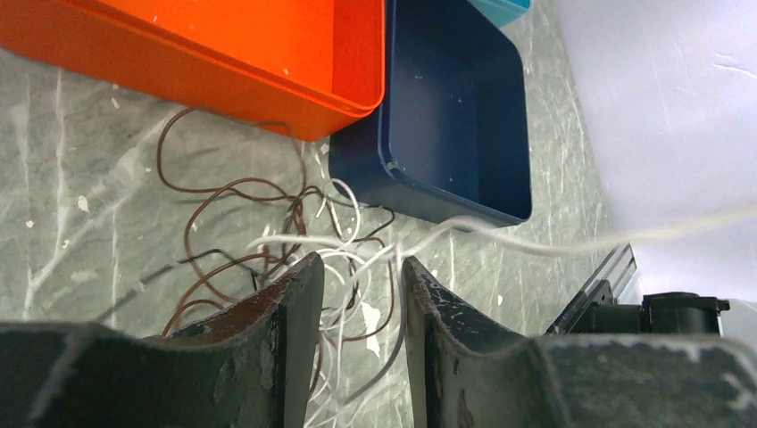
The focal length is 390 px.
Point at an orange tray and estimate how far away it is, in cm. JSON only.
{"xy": [319, 58], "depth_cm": 27.7}
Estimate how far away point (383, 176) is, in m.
0.240
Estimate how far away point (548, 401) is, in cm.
3.2
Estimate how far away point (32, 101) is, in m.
0.166
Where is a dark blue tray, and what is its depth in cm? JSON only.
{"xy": [429, 160], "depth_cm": 35.0}
